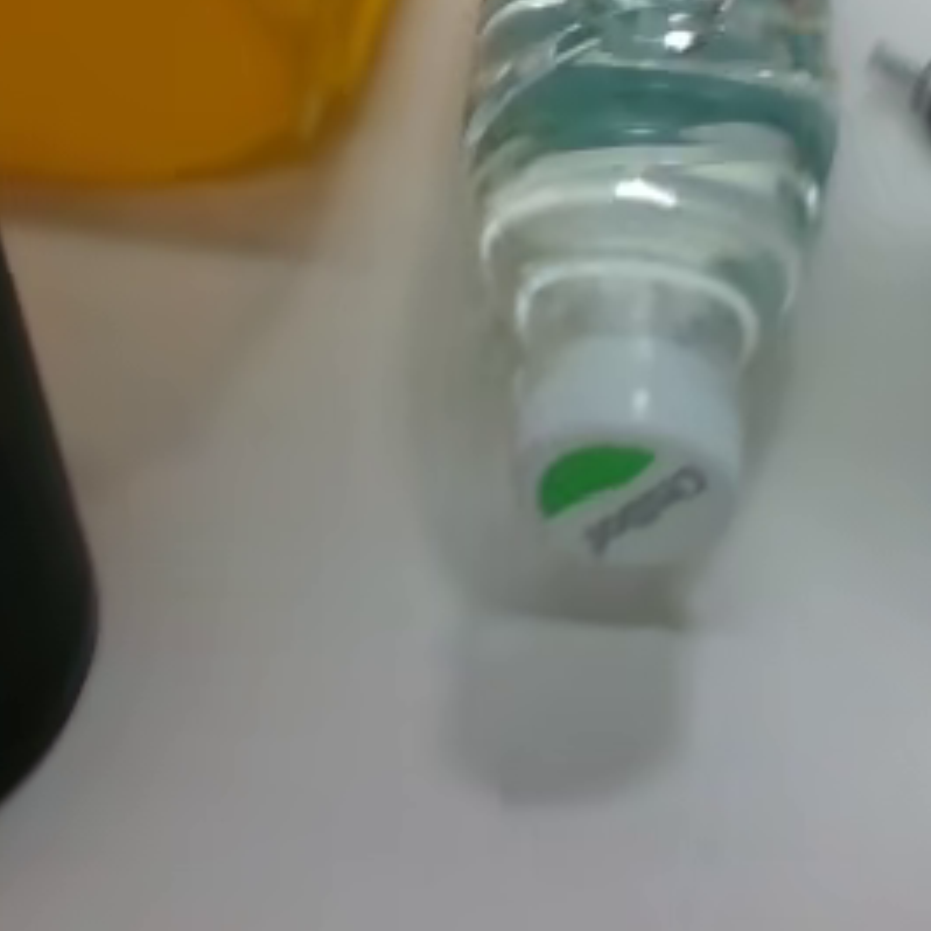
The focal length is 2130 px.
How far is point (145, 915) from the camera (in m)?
0.287
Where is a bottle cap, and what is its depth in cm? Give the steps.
Pixel: (635, 435)
Endpoints: (631, 337), (631, 565)
Size in the image = 565 - 337 = 228 px
Physical size: about 3.3 cm
Depth = focal length * physical size / size in the image = 2130 * 3.3 / 228 = 30.8 cm
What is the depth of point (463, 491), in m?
0.336
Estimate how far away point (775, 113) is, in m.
0.327
